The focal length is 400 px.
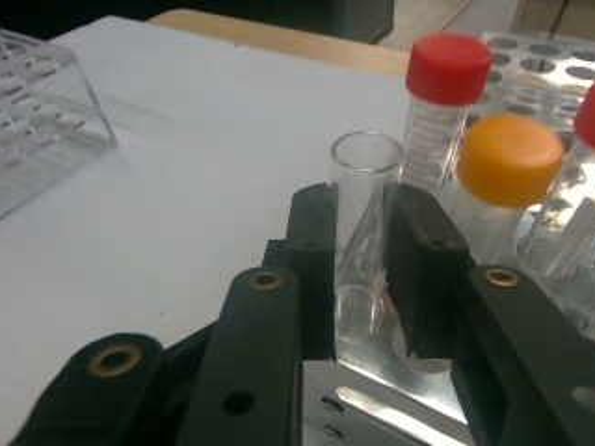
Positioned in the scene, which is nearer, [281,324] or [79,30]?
[281,324]

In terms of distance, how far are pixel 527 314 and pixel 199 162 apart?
10.45 inches

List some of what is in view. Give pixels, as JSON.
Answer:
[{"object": "clear glass tube", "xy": [363, 238]}]

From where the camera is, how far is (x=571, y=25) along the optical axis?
1.13 meters

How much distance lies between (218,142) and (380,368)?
0.797 ft

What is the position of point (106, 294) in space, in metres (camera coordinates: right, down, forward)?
(-0.101, 0.038, 0.223)

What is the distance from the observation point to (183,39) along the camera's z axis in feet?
1.48

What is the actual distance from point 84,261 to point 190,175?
8.7 cm

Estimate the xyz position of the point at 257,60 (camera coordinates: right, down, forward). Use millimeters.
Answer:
(-39, -162, 406)

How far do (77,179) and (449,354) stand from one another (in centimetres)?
28.6

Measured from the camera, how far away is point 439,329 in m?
0.08

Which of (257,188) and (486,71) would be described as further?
(257,188)

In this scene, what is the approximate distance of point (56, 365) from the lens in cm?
19.7

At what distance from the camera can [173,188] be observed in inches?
10.99

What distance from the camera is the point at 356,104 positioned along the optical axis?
0.34 m

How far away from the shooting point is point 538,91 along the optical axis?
195mm

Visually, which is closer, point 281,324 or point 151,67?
point 281,324

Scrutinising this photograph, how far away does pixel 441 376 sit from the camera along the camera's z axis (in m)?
0.10
